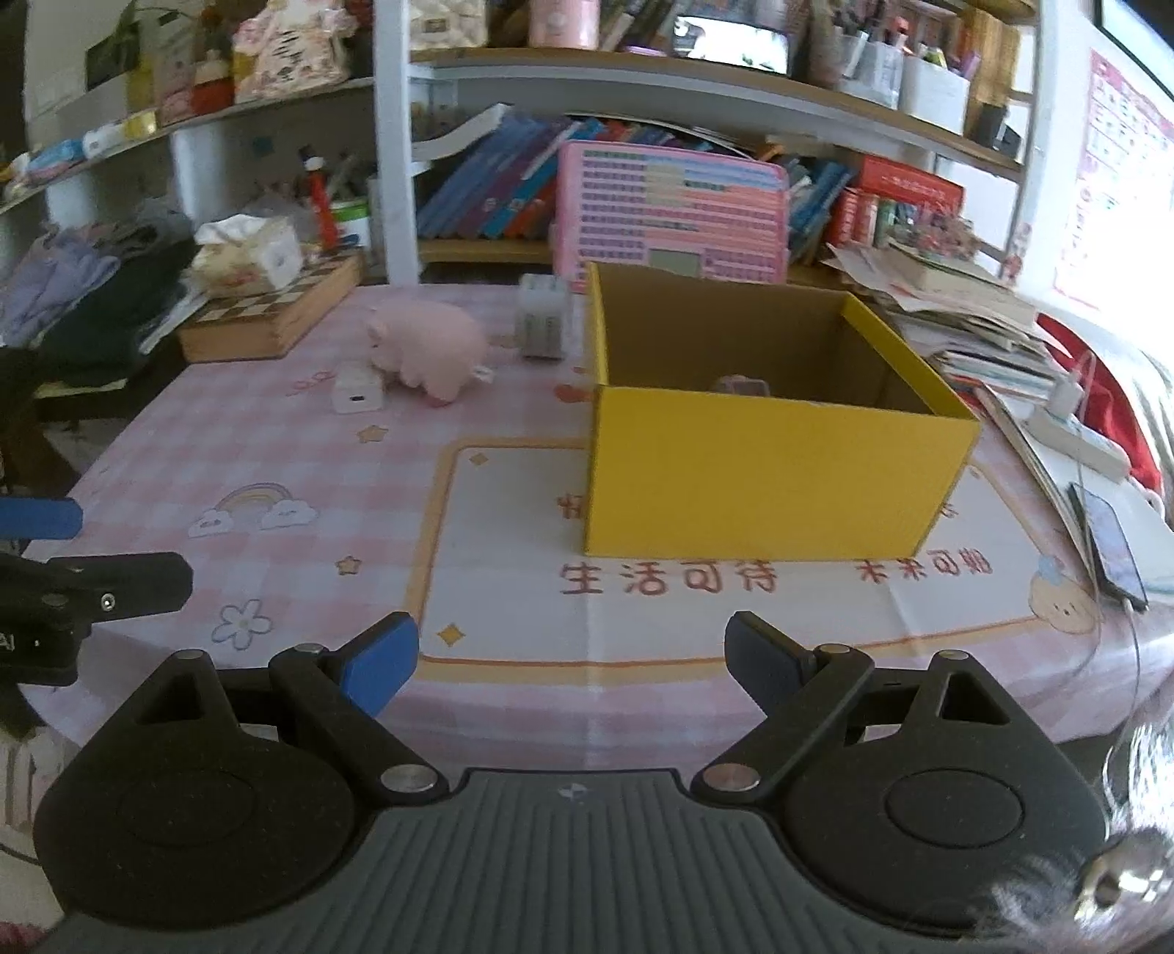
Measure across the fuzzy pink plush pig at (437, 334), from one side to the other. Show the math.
Real span ≈ 7.9 cm
Edge pixels: (405, 385), (455, 306)
Span in pixels = sqrt((455 - 405)^2 + (385 - 306)^2) = 93 px
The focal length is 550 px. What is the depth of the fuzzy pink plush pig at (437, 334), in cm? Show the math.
Distance = focal length * real span / span in pixels = 550 * 7.9 / 93 = 46.7 cm
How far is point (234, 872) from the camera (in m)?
0.036
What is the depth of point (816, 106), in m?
0.618
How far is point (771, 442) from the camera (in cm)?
27.5
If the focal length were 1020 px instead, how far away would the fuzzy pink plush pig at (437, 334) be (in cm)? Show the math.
Distance = focal length * real span / span in pixels = 1020 * 7.9 / 93 = 86.6 cm
